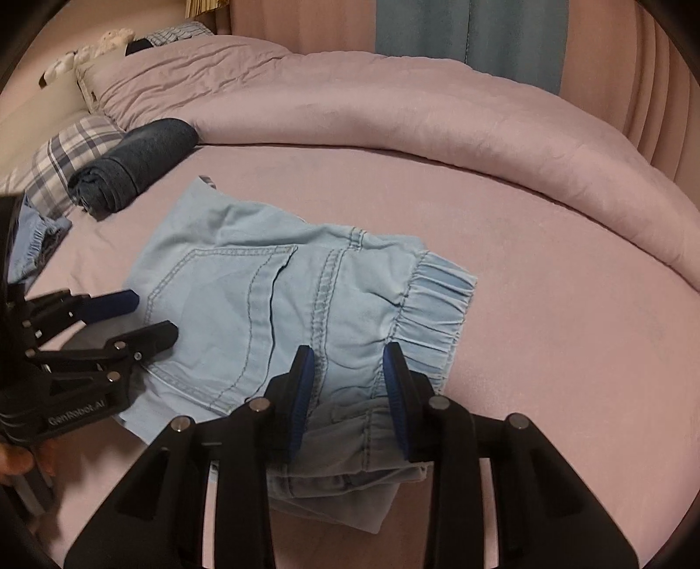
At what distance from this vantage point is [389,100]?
0.26 meters

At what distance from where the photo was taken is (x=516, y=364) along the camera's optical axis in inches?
5.18

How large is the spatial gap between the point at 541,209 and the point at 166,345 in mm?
356

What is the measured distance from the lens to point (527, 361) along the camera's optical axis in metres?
0.13

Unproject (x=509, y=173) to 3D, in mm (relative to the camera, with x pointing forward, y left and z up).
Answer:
(241, -177, 125)

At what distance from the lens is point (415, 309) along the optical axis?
13.3 cm

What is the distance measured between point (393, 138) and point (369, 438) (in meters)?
0.29

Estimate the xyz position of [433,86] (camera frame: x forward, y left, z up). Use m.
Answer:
(0.373, -0.154, 0.365)

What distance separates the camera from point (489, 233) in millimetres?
209

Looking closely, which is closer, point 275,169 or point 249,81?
point 275,169

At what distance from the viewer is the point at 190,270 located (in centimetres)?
16.9

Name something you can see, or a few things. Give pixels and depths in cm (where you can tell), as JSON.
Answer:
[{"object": "bunched pink duvet", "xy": [393, 109], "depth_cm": 25.9}, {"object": "plaid pillow", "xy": [69, 153]}]

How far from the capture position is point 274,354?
136mm

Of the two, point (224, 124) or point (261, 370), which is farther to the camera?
point (224, 124)

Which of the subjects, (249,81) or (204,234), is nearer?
(204,234)

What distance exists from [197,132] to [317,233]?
0.39m

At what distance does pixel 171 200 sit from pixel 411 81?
1.569 ft

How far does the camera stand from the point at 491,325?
0.15 metres
